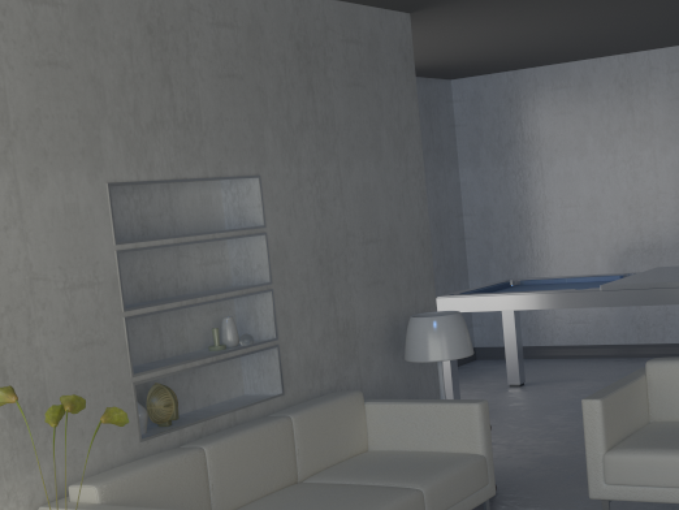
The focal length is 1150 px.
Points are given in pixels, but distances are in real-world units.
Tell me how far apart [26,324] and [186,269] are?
1.11m

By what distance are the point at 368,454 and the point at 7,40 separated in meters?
2.34

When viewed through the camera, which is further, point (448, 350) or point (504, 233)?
point (504, 233)

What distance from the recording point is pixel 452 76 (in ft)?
32.6

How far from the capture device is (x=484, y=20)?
685 centimetres

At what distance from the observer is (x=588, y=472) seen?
4.83m

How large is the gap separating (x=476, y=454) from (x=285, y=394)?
907 millimetres

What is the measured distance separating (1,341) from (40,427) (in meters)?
0.34

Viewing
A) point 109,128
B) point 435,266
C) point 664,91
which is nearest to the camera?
point 109,128

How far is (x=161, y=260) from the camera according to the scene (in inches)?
193

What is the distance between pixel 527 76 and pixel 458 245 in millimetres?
1570

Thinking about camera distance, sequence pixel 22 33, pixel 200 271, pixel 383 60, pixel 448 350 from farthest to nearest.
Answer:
pixel 383 60 > pixel 448 350 > pixel 200 271 > pixel 22 33

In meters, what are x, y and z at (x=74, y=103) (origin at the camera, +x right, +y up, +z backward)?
(-0.95, 0.54, -4.28)

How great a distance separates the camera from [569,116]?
969 centimetres

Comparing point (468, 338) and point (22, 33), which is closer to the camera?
point (22, 33)

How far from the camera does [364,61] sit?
19.5 feet

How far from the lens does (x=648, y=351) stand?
947 centimetres

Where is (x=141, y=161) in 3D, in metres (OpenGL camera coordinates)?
(-0.76, 0.35, -4.54)

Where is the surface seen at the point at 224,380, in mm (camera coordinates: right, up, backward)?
(-515, -565, -5198)

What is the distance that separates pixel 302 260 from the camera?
539 cm

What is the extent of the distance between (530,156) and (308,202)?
4.83 meters

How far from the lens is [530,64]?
9543 millimetres

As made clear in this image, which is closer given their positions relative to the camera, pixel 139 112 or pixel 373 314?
pixel 139 112
